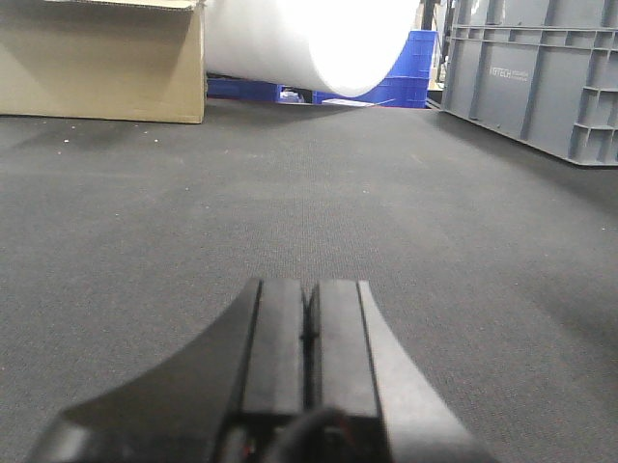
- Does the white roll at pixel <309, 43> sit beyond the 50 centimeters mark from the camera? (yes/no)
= yes
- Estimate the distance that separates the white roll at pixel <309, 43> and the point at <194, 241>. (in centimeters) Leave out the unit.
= 69.0
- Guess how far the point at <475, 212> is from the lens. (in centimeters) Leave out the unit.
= 60.7
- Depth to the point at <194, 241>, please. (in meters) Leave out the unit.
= 0.477
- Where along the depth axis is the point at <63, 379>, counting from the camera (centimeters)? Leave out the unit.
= 28.8
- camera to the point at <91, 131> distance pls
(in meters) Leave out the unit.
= 0.896
